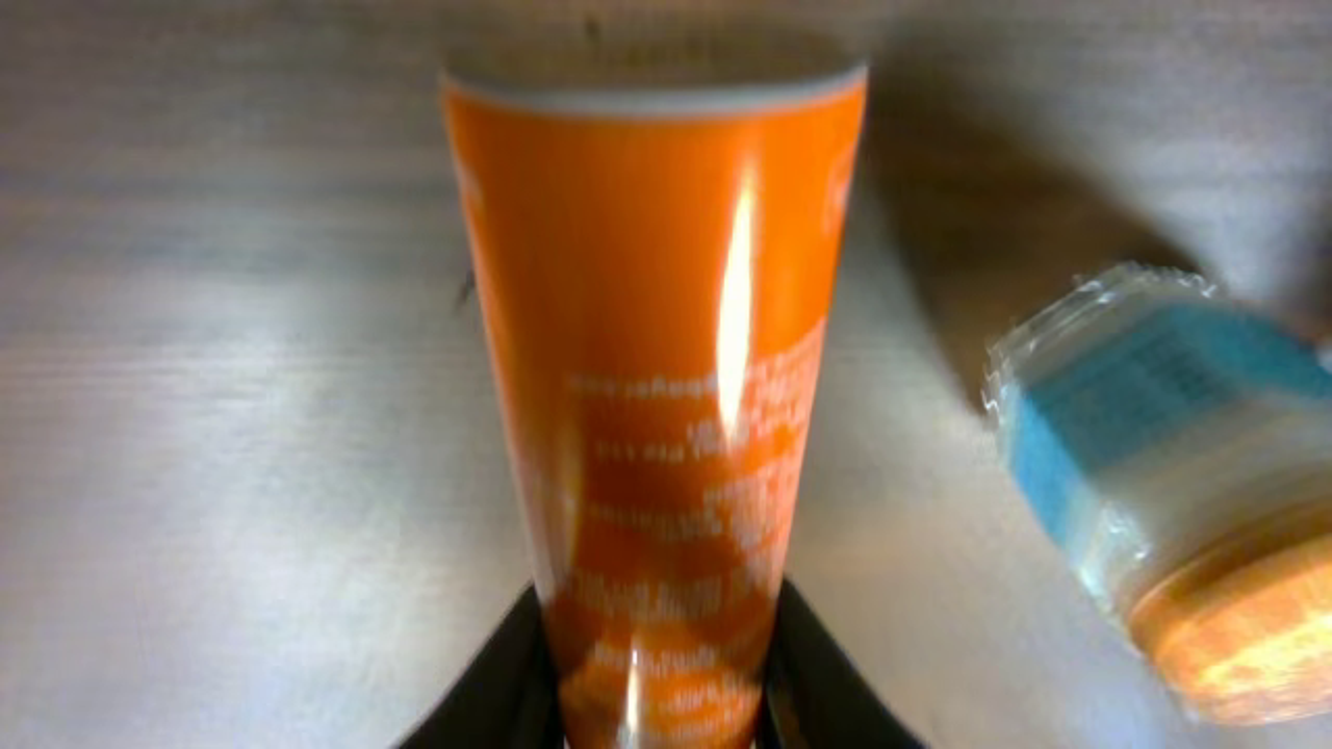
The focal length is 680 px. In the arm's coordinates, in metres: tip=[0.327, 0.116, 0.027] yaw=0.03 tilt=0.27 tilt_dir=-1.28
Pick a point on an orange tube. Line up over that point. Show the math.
Orange tube: at (656, 356)
Where the gripper would land: (650, 424)
Gap right in the image: about -0.001 m
Gap up in the image: about 0.054 m
Image right, in the arm's axes = (cos(yaw), sin(yaw)) = (cos(0.03), sin(0.03)) = (1.000, 0.030)
Image up, in the arm's axes = (-sin(yaw), cos(yaw)) = (-0.030, 1.000)
Move = gap right * image right + gap up * image up = -0.001 * (1.000, 0.030) + 0.054 * (-0.030, 1.000) = (-0.003, 0.054) m
Target = tip + move = (0.327, 0.116) + (-0.003, 0.054) = (0.324, 0.170) m
Length of the move = sqrt((-0.003)^2 + 0.054^2) = 0.054 m
Already lined up (within 0.02 m)? 0.054 >= 0.02, so no
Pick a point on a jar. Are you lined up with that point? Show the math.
Jar: at (1176, 500)
Where the gripper would land: (650, 424)
Gap right in the image: about 0.062 m
Gap up in the image: about 0.024 m (measured in the arm's xy plane; from this camera angle, the point appears below the landing spot)
Image right, in the arm's axes = (cos(yaw), sin(yaw)) = (cos(0.03), sin(0.03)) = (1.000, 0.030)
Image up, in the arm's axes = (-sin(yaw), cos(yaw)) = (-0.030, 1.000)
Move = gap right * image right + gap up * image up = 0.062 * (1.000, 0.030) + 0.024 * (-0.030, 1.000) = (0.061, 0.026) m
Target = tip + move = (0.327, 0.116) + (0.061, 0.026) = (0.388, 0.142) m
Length of the move = sqrt(0.061^2 + 0.026^2) = 0.066 m
Lined up (within 0.02 m)? 0.066 >= 0.02, so no
